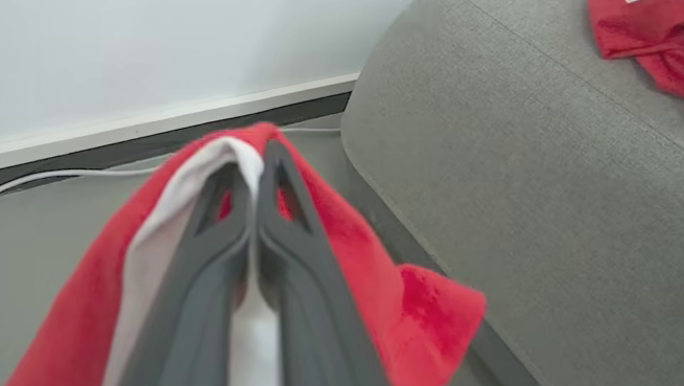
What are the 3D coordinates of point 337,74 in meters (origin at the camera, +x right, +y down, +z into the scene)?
(-0.005, -0.163, 0.705)

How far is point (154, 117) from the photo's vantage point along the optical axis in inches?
21.44

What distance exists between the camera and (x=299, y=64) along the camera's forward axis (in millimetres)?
643

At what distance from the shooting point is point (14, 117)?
43.5 cm

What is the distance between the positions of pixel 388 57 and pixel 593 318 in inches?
10.33

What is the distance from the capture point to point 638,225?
36.4cm

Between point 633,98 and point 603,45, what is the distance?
44mm

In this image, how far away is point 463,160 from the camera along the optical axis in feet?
1.449

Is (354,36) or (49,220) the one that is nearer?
(49,220)

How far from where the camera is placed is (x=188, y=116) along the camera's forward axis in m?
0.570

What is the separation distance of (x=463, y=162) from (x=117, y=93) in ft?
1.121

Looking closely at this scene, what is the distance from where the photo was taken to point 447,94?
44.2 centimetres

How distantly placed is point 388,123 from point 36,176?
0.366 meters

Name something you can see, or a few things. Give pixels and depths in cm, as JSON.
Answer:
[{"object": "grey seat", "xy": [613, 208], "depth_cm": 37.2}]

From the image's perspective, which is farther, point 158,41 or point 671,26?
point 158,41

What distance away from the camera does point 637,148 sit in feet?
1.196

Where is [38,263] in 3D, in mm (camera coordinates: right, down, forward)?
(-287, 70, 450)

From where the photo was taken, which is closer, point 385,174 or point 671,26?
point 671,26
